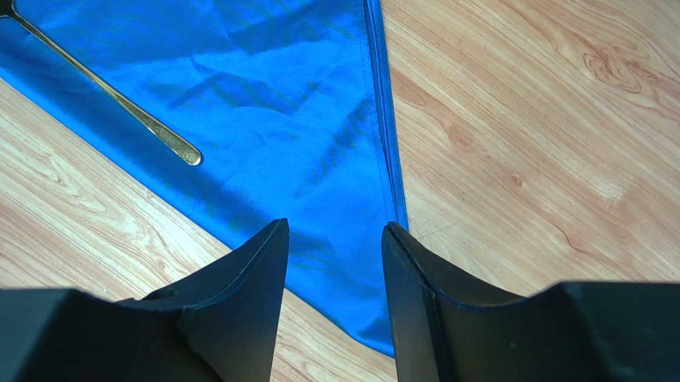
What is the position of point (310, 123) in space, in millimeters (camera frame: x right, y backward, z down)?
(-20, -234, -45)

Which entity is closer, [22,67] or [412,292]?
[412,292]

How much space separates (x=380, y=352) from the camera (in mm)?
236

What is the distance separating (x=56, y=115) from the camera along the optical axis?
0.23 metres

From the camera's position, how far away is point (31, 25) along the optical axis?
225 mm

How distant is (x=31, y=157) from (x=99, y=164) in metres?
0.04

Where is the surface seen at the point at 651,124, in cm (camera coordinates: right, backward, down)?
(21.6, -24.4, -4.6)

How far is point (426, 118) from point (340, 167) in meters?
0.07

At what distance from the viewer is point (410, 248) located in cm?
10.8

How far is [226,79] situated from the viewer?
231mm

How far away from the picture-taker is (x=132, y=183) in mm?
230

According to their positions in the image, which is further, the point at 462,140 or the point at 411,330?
the point at 462,140

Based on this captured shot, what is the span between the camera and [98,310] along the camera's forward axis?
3.8 centimetres

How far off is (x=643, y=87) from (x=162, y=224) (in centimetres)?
34.1

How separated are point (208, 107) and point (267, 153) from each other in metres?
0.05

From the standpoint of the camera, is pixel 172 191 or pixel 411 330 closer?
pixel 411 330

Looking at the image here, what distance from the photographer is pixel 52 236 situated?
22.9cm

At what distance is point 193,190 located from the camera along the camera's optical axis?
23.0 cm

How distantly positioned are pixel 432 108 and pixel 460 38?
51 millimetres

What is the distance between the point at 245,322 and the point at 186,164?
17.3 centimetres

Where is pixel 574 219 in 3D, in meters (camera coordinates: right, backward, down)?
(0.162, -0.243, 0.019)
